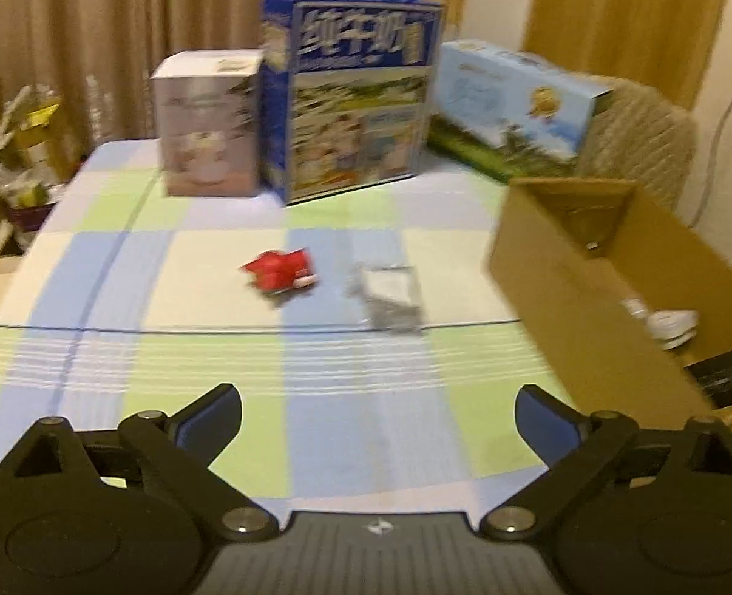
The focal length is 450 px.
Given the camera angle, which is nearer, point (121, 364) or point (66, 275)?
point (121, 364)

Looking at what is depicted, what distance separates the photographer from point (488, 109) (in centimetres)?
66.0

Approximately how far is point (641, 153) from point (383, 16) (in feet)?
2.161

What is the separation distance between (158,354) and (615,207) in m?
0.565

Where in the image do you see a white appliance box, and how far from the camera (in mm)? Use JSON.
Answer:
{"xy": [210, 123], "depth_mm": 518}

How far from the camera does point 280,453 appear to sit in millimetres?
342

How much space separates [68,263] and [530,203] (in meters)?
0.531

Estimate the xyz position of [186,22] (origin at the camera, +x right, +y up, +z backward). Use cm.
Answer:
(-59.5, 88.6, -119.4)

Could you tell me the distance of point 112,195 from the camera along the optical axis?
57.5cm

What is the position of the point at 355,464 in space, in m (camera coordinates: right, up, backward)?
(-0.009, -0.132, -0.343)

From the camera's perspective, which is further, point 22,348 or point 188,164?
point 188,164

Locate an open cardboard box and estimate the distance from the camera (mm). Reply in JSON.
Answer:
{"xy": [568, 284], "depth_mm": 386}

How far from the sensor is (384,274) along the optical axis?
18.35 inches

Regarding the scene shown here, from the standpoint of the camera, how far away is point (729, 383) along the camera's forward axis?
26.7cm

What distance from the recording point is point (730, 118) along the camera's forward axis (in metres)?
0.696

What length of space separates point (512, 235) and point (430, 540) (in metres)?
0.448

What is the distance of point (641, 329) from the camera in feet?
0.988

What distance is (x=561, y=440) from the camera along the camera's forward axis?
4.14 inches

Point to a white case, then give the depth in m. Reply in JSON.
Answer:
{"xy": [672, 322], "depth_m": 0.419}

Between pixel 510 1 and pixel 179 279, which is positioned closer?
pixel 179 279

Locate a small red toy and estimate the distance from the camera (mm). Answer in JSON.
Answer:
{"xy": [280, 270], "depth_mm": 449}
